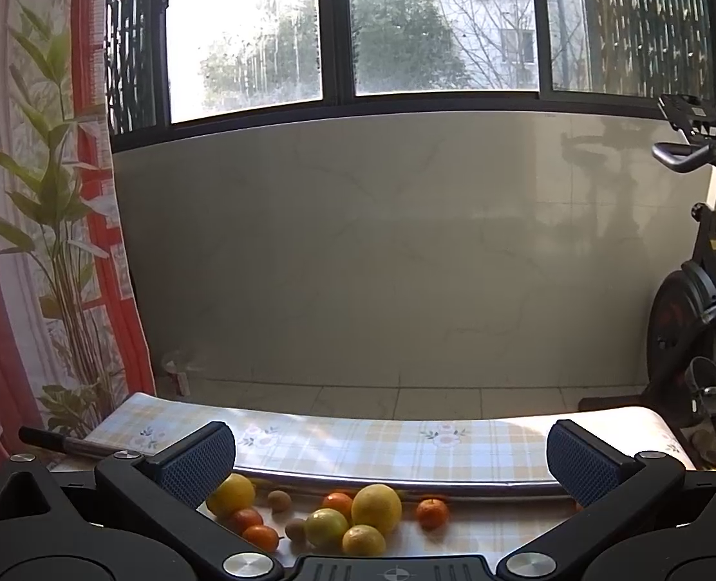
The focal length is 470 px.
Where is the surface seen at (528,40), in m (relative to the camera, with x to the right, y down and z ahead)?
(0.580, -0.887, 1.452)

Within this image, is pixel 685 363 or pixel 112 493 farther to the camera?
pixel 685 363

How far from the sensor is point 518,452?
0.611m

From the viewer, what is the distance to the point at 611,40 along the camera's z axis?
1.437 m

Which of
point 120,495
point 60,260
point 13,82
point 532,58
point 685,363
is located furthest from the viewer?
point 532,58

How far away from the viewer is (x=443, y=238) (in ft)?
5.186

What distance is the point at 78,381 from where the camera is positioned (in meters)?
1.032

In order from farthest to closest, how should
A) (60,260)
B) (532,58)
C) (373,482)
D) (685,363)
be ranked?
(532,58) → (685,363) → (60,260) → (373,482)

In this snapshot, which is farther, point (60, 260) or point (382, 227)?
point (382, 227)

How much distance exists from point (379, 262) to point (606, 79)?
1096 mm

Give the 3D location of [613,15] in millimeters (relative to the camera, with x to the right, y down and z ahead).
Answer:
(935, -1056, 1404)

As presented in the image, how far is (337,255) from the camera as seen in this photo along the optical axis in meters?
1.672

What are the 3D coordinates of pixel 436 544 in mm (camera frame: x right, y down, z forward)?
(83, 278, 470)

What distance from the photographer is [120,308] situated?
1.166 metres

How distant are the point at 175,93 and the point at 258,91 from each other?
0.386 m

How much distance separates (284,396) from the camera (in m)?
1.834

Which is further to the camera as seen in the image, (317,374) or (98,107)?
(317,374)

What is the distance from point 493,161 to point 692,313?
2.543 feet

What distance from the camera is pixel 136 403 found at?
32.73 inches

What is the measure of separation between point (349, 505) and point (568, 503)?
26.2cm

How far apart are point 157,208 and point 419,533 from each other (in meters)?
1.649

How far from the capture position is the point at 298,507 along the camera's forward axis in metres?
0.547

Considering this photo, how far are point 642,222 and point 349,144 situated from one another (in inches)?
40.52
